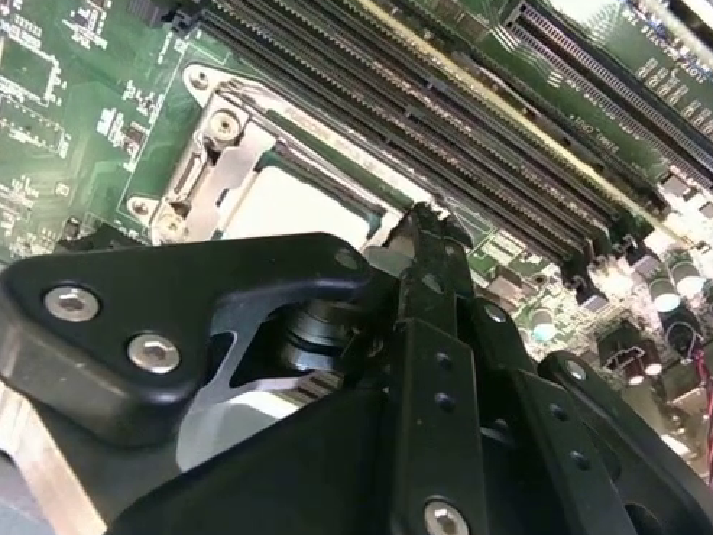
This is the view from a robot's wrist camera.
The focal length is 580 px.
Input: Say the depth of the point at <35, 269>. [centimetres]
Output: 7.4 centimetres.
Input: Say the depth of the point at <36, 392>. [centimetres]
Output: 7.0 centimetres.
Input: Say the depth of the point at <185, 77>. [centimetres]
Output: 16.6 centimetres.
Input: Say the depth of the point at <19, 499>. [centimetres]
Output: 8.0 centimetres.
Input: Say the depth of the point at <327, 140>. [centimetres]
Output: 17.2 centimetres.
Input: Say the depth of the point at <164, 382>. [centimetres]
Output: 6.9 centimetres.
